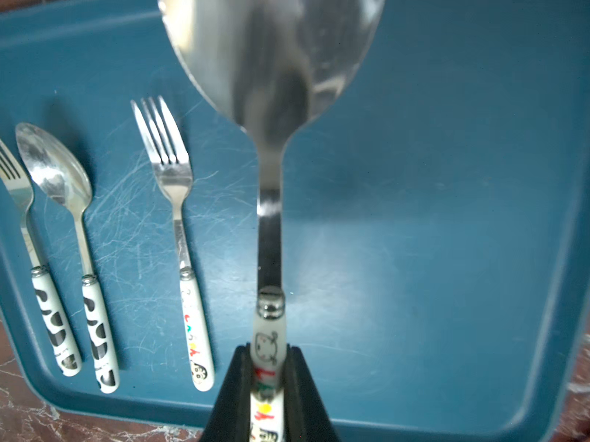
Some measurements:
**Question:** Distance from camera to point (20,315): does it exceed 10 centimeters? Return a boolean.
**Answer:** true

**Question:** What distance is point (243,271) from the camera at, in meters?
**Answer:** Roughly 0.157 meters from the viewpoint.

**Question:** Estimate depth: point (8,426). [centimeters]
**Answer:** The depth is 22.7 centimeters.

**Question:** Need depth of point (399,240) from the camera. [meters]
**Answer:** Estimated at 0.147 meters.

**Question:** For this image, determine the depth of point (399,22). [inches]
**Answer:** 4.8 inches.

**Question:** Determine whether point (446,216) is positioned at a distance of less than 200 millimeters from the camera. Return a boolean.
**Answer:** true

